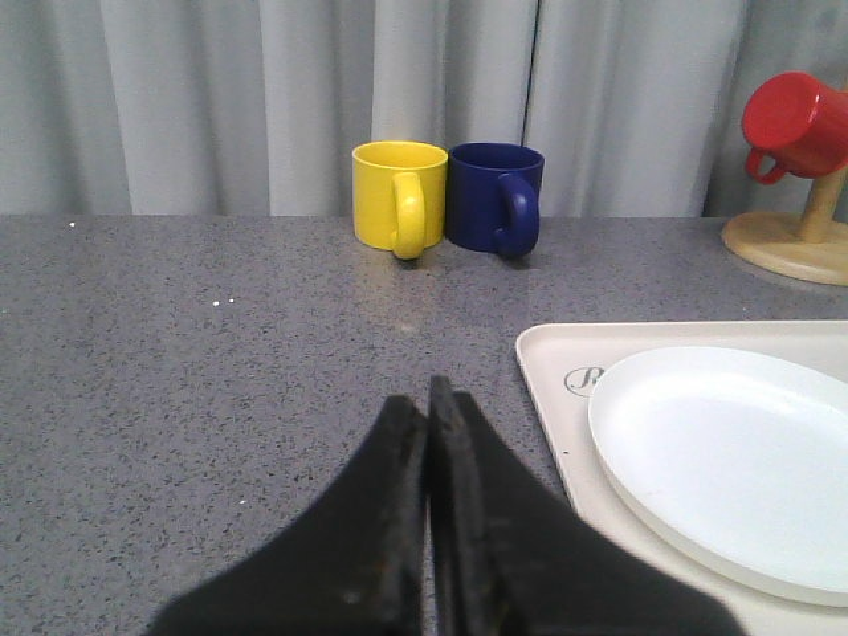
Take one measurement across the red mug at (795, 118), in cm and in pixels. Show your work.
True size ~ 8.3 cm
Edge pixels: (795, 72), (795, 174)
Size in the image = 174 - 72 = 102 px
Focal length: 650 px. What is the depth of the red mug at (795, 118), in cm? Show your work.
Distance from the camera = focal length * true size / size in the image = 650 * 8.3 / 102 = 52.9 cm
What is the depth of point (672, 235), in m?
0.66
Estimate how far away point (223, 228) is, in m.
0.64
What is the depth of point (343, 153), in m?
0.67
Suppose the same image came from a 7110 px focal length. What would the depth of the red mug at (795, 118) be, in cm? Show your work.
Distance from the camera = focal length * true size / size in the image = 7110 * 8.3 / 102 = 578.6 cm
